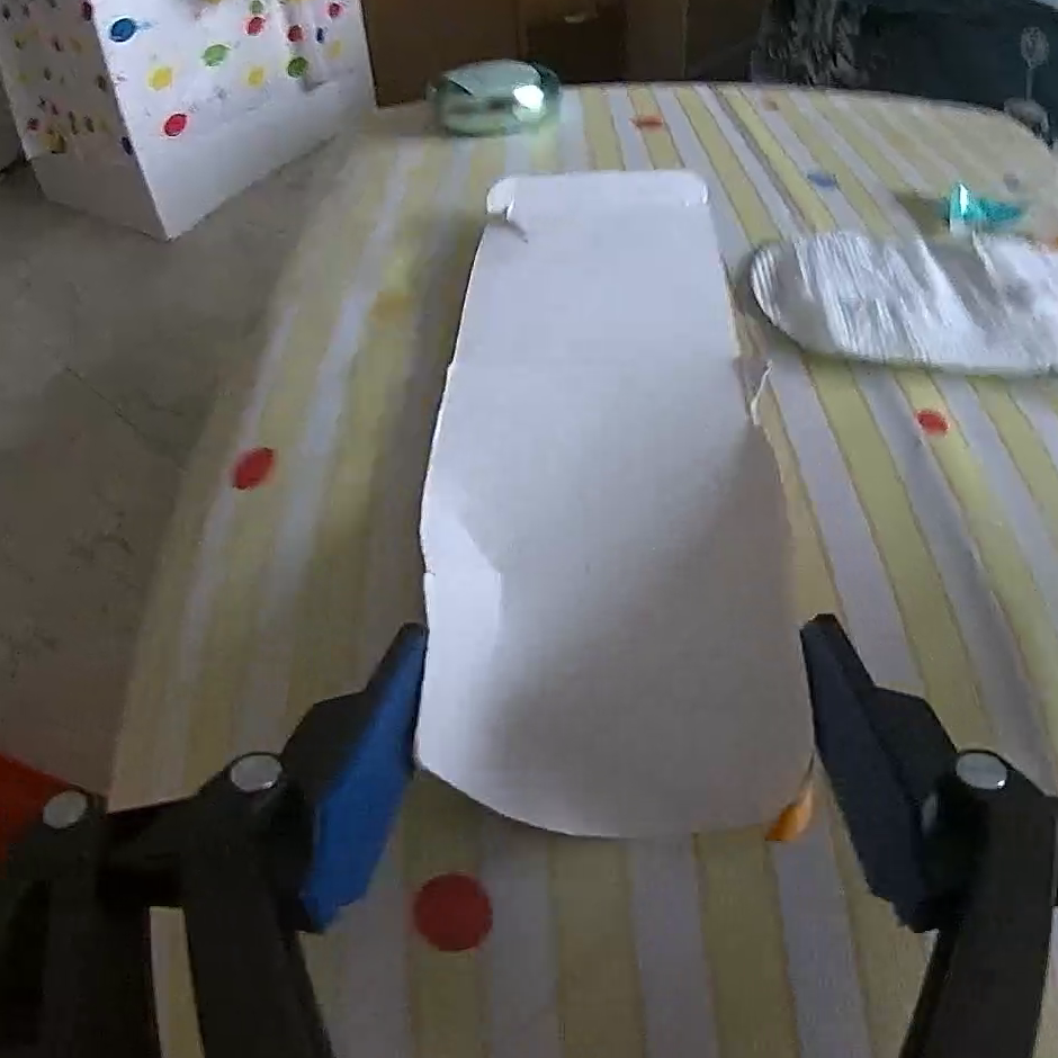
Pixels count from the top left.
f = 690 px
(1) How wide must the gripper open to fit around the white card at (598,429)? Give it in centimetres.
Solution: 8.1 cm.
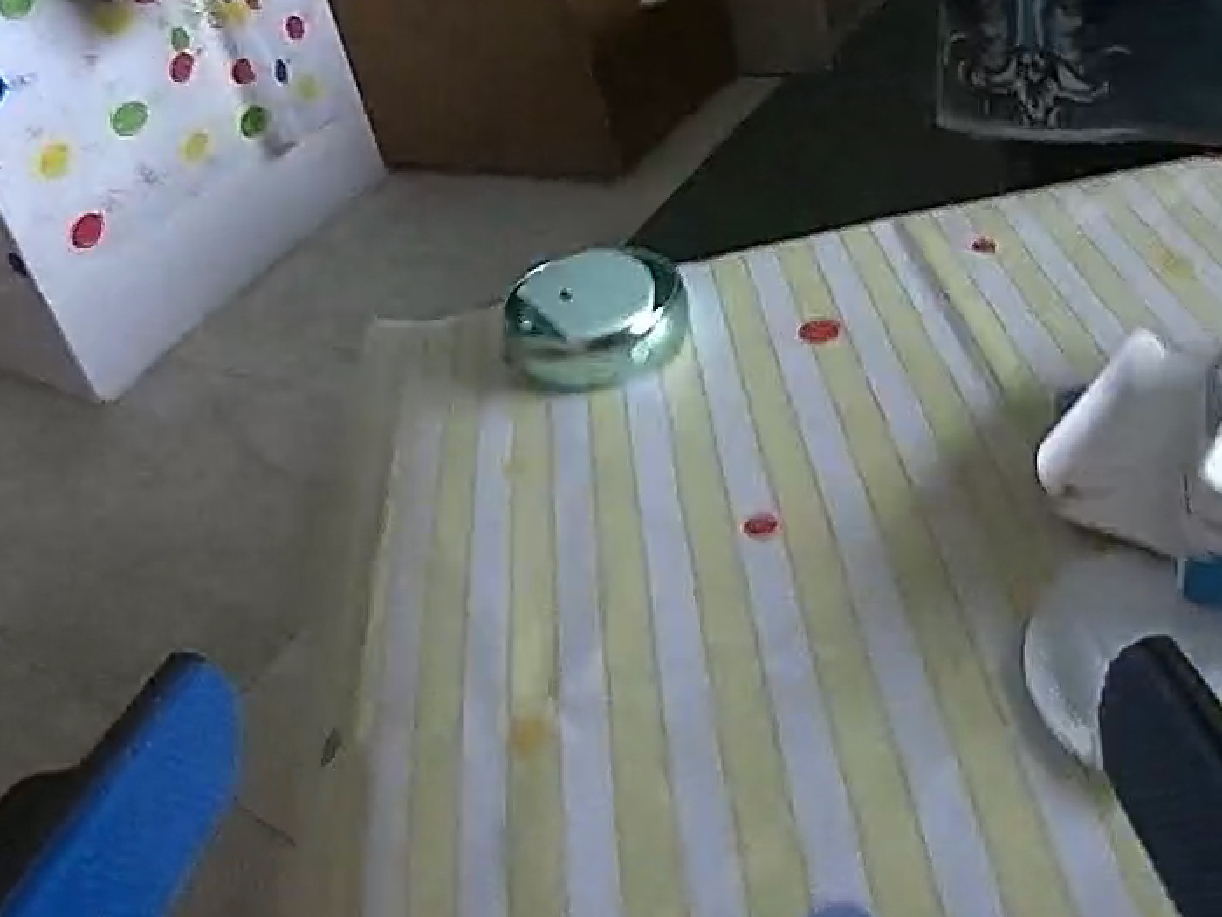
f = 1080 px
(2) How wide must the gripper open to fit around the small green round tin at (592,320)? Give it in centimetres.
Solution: 6.7 cm.
